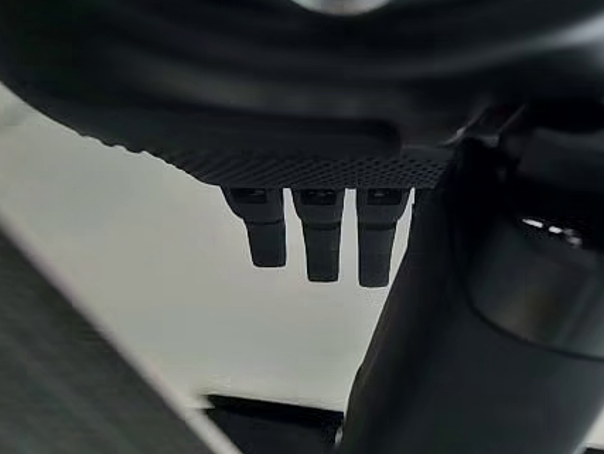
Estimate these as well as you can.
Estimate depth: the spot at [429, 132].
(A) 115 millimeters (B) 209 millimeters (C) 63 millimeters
(C)

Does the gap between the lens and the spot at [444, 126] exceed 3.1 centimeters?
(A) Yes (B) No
(A)

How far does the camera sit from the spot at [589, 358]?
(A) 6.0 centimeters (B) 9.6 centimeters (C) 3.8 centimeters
(A)

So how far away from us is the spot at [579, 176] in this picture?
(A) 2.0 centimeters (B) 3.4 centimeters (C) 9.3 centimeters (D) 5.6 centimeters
(D)

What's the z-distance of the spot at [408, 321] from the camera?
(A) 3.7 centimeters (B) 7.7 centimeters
(B)

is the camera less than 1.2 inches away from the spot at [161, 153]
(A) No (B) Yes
(A)

